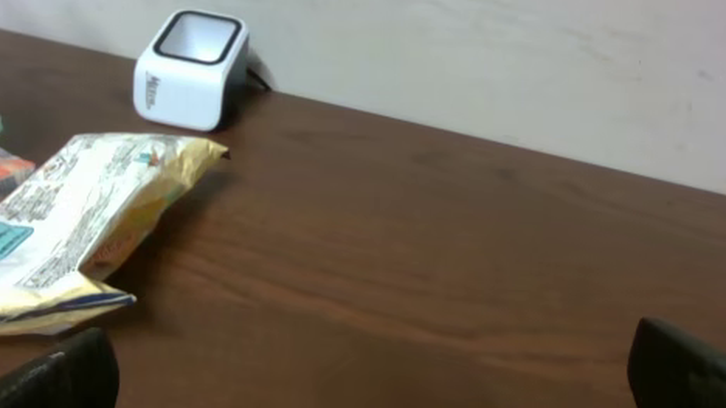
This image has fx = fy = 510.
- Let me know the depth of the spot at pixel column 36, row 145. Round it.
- 44 centimeters
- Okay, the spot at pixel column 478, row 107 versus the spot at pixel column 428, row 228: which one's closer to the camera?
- the spot at pixel column 428, row 228
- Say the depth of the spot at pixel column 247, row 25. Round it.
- 59 centimeters
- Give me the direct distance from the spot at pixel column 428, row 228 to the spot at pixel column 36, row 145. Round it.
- 35 centimeters
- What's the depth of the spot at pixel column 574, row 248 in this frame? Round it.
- 44 centimeters
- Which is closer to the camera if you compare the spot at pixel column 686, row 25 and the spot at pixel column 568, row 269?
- the spot at pixel column 568, row 269
